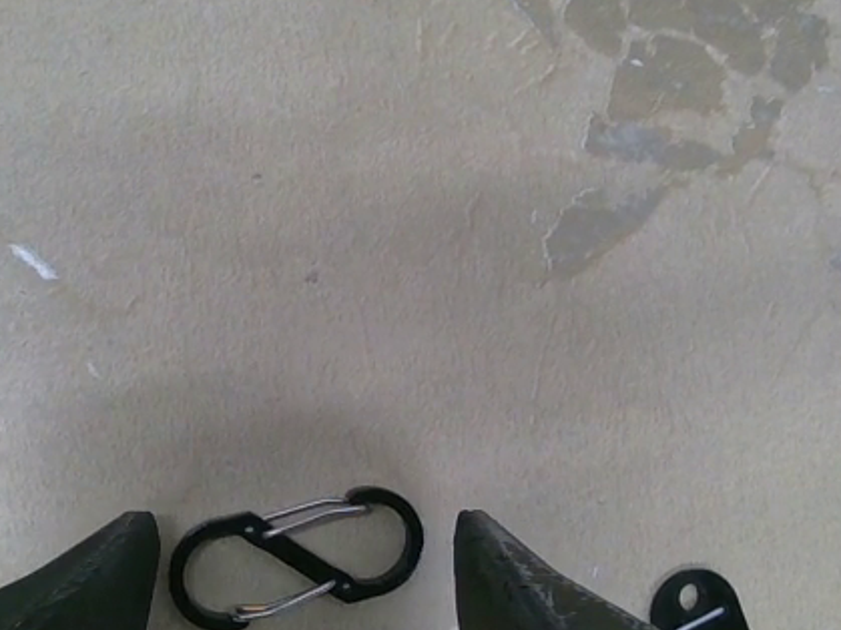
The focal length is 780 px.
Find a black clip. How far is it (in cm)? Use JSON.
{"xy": [263, 530], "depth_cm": 15.7}
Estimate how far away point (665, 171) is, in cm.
17.6
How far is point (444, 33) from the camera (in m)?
0.164
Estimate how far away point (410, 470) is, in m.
0.164
